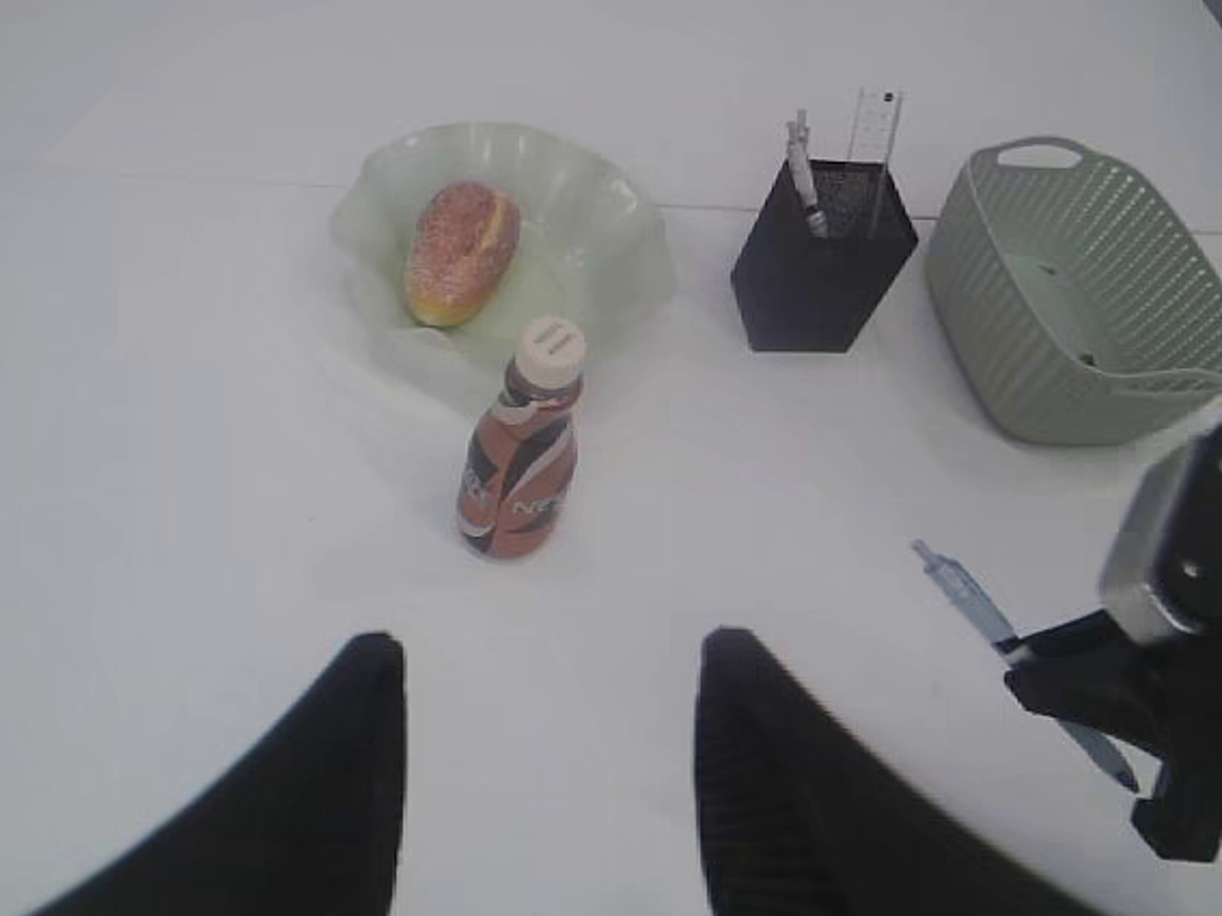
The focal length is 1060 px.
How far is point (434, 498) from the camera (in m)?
0.615
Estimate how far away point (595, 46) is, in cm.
88.7
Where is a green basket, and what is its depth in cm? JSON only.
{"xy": [1074, 294], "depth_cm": 80.4}
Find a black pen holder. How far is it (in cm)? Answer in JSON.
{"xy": [826, 279], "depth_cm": 66.5}
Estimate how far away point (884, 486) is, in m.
0.672
